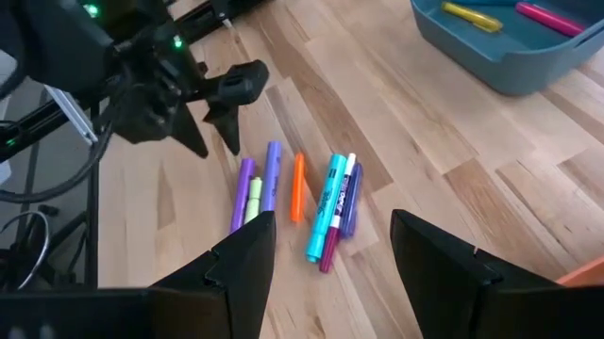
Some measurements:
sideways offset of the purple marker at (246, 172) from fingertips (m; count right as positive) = -0.089
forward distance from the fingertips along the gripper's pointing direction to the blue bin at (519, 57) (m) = 0.192
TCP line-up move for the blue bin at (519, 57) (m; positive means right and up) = [+0.177, +0.055]
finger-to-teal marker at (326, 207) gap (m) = 0.221
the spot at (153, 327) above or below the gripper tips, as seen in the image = below
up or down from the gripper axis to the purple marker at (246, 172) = down
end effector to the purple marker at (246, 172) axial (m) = 0.268
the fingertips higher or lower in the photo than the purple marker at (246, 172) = lower
